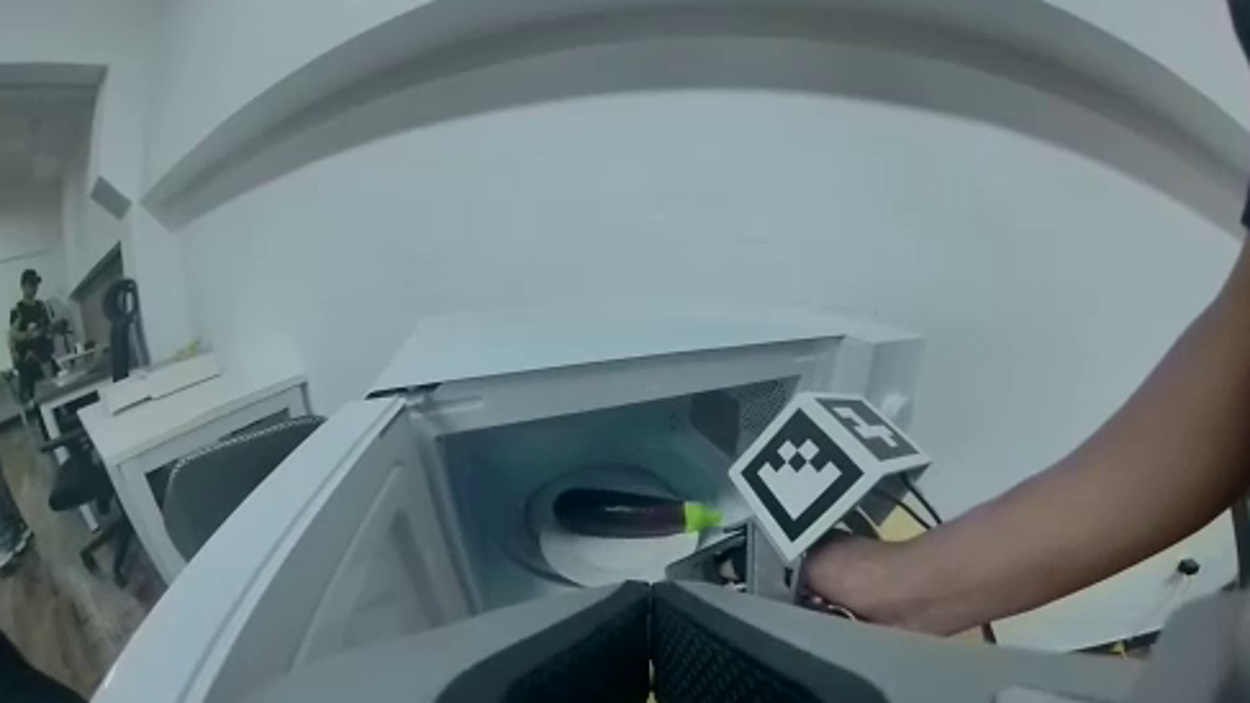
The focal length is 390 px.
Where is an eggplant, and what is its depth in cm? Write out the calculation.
Location: (614, 509)
Edge pixels: (552, 509), (713, 523)
Span in the image = sqrt((713 - 552)^2 + (523 - 509)^2) = 162 px
Physical span ≈ 16.8 cm
Depth = focal length * physical span / span in the image = 390 * 16.8 / 162 = 40.4 cm
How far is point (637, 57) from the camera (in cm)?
51.8
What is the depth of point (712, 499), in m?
0.447
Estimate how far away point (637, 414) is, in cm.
55.1
